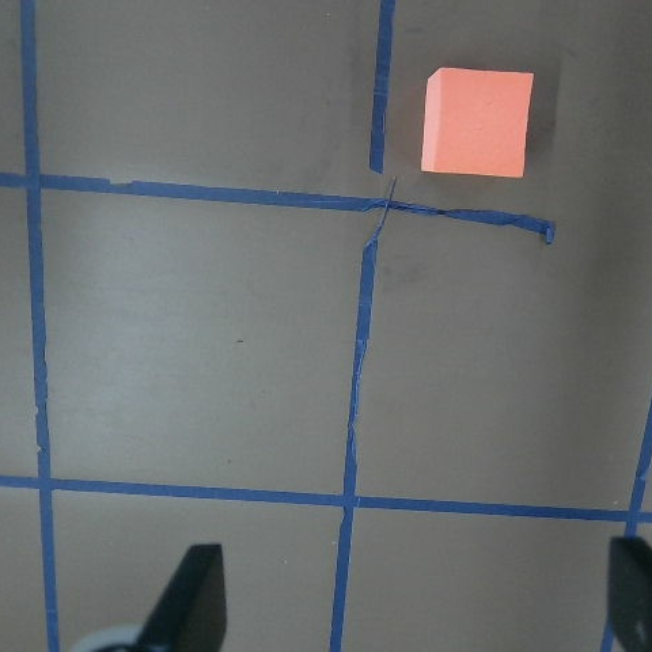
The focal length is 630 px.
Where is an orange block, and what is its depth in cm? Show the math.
Pixel: (476, 122)
Edge pixels: (473, 173), (480, 71)
Size in pixels = √((480 - 473)² + (173 - 71)²) = 102 px
True size ≈ 6.0 cm
Depth = focal length × true size / size in pixels = 630 × 6.0 / 102 = 37.1 cm
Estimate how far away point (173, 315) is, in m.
0.475
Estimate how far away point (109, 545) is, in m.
0.523
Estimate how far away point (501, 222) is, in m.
0.462
